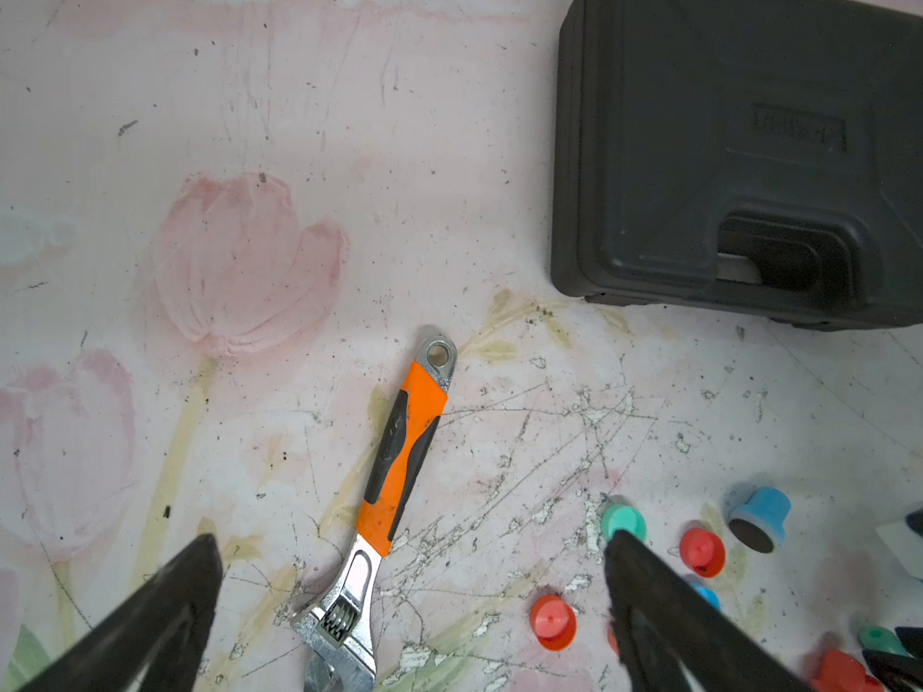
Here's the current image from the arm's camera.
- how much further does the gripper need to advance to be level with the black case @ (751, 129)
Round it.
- 0.18m
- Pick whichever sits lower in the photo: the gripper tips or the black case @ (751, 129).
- the gripper tips
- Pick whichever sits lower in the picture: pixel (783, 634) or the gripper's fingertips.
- pixel (783, 634)
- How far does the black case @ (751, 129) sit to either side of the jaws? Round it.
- 0.19m to the right
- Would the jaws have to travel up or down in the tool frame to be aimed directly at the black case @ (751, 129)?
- up
